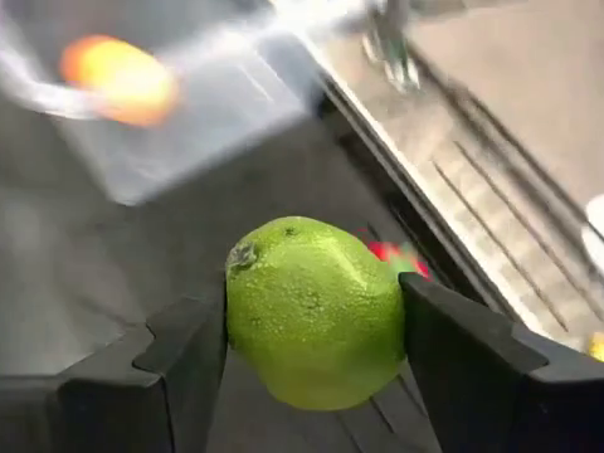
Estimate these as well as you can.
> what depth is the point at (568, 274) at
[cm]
39.6
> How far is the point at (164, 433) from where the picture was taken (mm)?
61
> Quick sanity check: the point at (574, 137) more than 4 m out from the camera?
Nope
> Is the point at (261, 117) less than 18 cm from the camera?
Nope
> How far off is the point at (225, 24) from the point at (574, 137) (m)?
1.783
